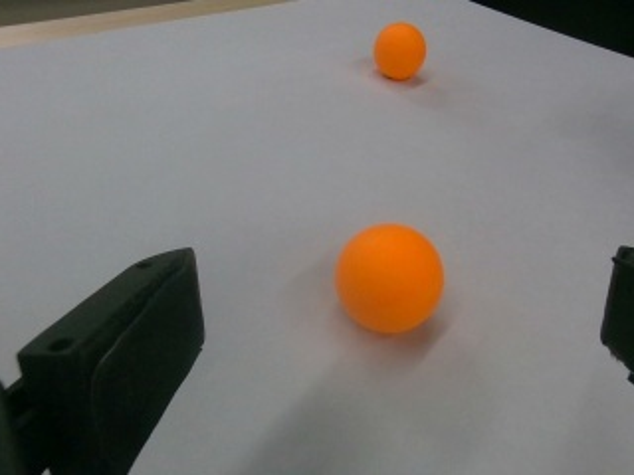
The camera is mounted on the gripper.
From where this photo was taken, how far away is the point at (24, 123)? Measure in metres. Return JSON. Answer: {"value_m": 0.253}
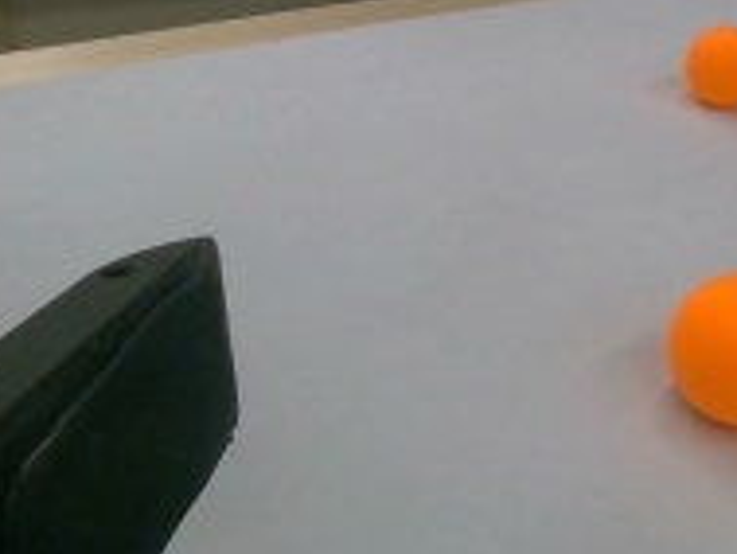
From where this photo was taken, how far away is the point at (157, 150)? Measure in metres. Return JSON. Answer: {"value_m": 0.355}
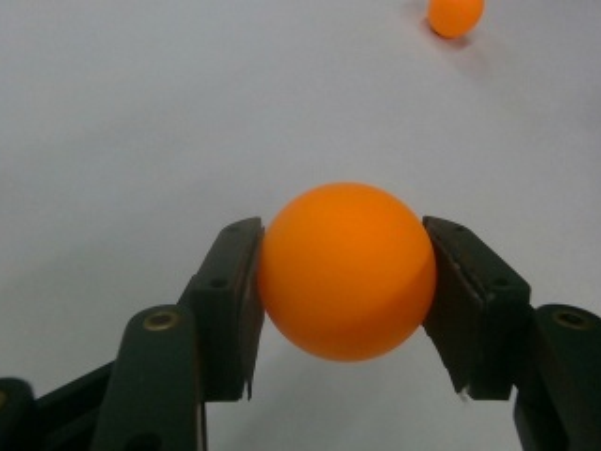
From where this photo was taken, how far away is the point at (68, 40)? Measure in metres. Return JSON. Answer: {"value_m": 0.228}
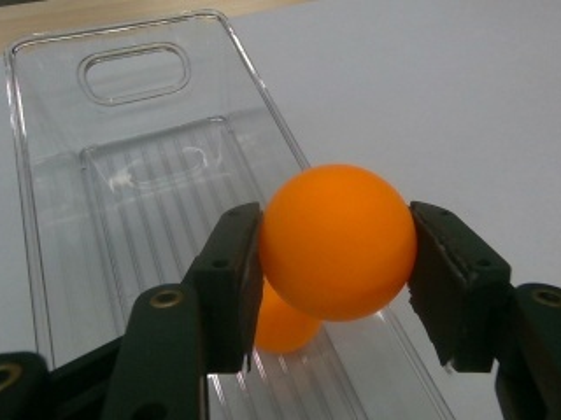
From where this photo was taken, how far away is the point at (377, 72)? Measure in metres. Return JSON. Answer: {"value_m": 0.291}
